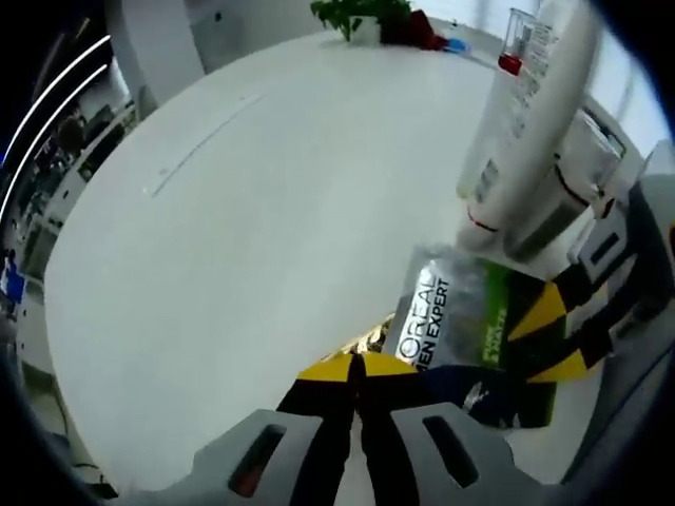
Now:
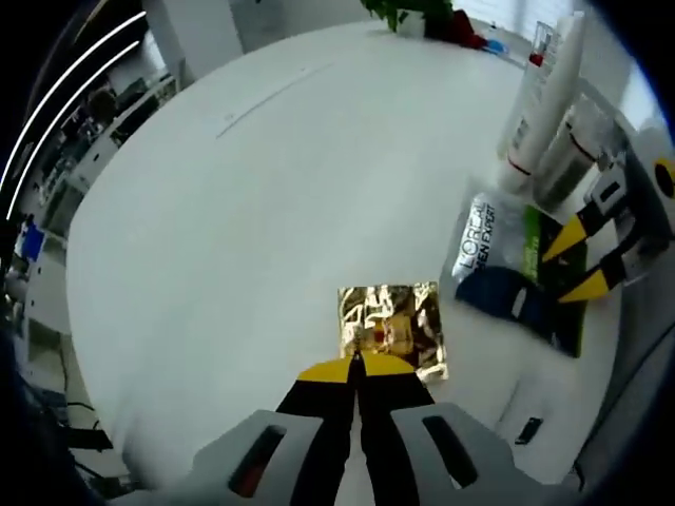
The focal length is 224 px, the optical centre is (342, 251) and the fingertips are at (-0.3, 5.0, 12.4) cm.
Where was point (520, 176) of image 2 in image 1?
[485, 232]
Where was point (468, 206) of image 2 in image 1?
[413, 284]
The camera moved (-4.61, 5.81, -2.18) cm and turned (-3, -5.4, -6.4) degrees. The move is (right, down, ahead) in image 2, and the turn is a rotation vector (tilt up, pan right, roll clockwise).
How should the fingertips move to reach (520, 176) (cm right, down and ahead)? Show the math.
Match in image 1: (485, 232)
Lens distortion: too large to triangulate
Estimated depth: about 14.0 cm
Right of the camera: about 15.5 cm
Down from the camera: about -6.5 cm
Offset = (right, down, depth) - fingertips = (15.5, -6.5, 14.0) - (-0.3, 5.0, 12.4) = (15.8, -11.5, 1.6) cm
Between the fingers? no
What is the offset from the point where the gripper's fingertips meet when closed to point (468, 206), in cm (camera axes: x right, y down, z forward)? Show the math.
Match in image 1: (413, 284)
Lens distortion: too large to triangulate
Estimated depth: about 16.0 cm
Right of the camera: about 10.4 cm
Down from the camera: about -3.7 cm
Offset = (right, down, depth) - fingertips = (10.4, -3.7, 16.0) - (-0.3, 5.0, 12.4) = (10.7, -8.7, 3.6) cm
Between the fingers? no
